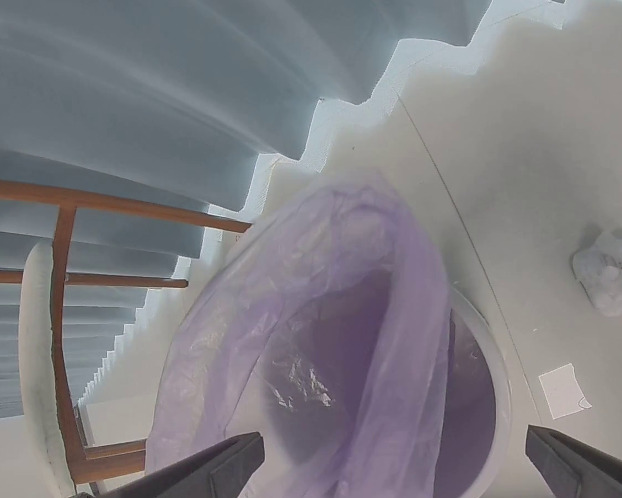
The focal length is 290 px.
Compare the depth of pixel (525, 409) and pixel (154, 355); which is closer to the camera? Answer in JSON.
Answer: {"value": "pixel (525, 409)"}
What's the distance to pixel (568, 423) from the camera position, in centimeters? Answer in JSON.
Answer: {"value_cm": 22.8}
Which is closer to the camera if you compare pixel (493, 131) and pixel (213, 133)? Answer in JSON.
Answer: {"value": "pixel (493, 131)"}
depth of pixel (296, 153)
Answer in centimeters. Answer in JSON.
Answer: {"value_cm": 57.9}
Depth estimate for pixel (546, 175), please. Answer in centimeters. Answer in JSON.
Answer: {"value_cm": 31.5}
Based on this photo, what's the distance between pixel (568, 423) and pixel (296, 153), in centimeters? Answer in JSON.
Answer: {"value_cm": 65.6}
